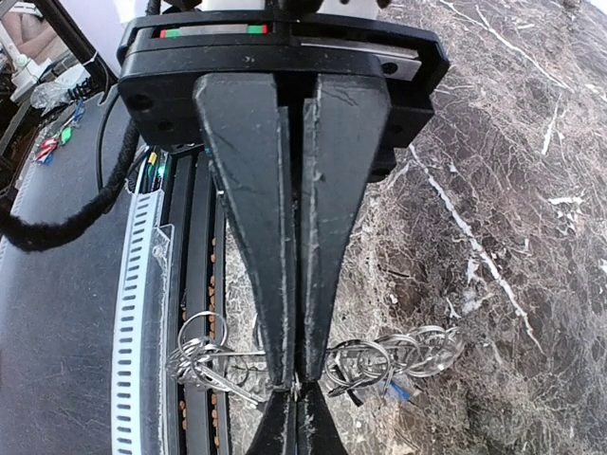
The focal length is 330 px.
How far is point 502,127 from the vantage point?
0.272 meters

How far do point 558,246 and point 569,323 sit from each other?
6.4cm

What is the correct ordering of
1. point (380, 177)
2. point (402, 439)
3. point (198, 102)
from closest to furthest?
point (198, 102), point (380, 177), point (402, 439)

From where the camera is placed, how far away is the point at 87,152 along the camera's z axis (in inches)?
17.92

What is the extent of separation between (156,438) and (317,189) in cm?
26.8

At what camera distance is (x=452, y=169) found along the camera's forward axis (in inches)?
10.52

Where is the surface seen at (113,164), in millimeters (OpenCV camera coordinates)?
(-260, -92, 411)

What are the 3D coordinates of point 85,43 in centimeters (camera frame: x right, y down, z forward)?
(-40.2, -35.7, 46.6)

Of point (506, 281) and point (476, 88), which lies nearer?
point (506, 281)

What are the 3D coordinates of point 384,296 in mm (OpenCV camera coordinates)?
(68, 51, 235)

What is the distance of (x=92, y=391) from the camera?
0.254 m

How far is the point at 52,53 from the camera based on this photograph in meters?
0.865

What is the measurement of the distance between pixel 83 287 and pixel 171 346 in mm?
152

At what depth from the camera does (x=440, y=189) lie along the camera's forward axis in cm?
26.1

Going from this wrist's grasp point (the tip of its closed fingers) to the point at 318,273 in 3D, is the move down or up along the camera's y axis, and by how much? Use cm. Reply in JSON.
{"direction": "up", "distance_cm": 4.2}

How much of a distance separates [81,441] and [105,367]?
90 millimetres

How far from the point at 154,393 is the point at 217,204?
0.627 ft

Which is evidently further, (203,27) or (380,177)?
(380,177)

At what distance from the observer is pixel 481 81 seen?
306 mm

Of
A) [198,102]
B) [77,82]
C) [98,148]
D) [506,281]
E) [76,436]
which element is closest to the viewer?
[198,102]

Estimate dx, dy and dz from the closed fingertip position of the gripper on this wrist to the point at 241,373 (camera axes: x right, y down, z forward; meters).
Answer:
(-0.042, 0.060, 0.139)

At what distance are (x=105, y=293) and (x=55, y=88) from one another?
631mm

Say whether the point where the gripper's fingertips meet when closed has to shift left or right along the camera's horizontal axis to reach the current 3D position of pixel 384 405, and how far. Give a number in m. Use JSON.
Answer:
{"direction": "right", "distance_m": 0.062}

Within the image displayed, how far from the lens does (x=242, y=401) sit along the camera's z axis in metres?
0.224

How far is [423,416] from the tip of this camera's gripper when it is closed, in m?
0.149

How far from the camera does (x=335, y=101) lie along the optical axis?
0.074 meters

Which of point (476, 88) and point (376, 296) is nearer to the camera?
point (376, 296)
